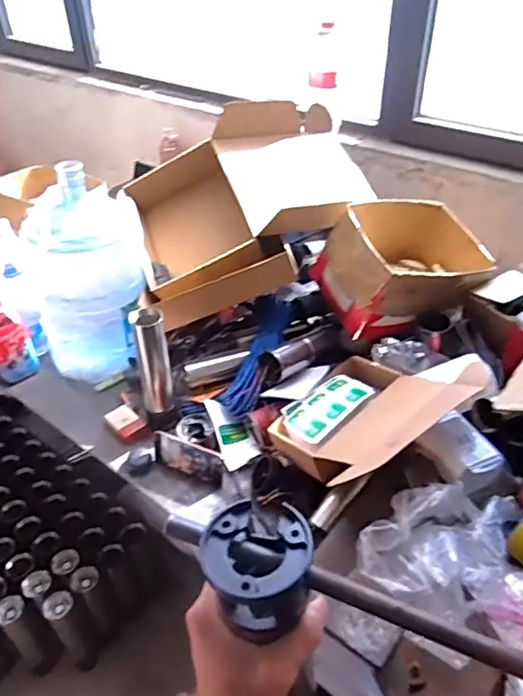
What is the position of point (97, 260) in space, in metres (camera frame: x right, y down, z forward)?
(-0.376, -0.201, 1.282)

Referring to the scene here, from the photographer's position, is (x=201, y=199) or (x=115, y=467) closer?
(x=115, y=467)

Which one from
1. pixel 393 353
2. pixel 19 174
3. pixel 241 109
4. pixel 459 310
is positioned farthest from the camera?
pixel 19 174

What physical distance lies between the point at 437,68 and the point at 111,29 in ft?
4.765

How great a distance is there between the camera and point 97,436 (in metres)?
1.300

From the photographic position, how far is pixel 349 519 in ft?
3.176

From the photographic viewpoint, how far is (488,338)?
1244mm

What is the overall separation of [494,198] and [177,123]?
4.155ft

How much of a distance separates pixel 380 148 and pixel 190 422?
3.379 ft

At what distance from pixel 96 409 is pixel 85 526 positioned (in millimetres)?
350

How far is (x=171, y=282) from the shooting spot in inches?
51.74

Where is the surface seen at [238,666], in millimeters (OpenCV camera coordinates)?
(-16, 222, 389)

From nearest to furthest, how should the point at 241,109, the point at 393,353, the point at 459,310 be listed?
the point at 393,353 < the point at 459,310 < the point at 241,109

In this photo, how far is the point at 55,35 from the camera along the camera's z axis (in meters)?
2.427

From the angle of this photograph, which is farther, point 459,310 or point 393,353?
point 459,310

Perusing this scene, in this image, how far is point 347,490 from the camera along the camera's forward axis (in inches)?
39.78

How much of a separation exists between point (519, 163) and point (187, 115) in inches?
48.93

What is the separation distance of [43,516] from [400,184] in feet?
4.536

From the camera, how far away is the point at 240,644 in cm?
39.3

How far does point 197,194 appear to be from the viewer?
1.488 meters

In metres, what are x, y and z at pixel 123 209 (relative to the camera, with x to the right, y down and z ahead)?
(-0.332, -0.334, 1.345)

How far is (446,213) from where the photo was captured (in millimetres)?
1356
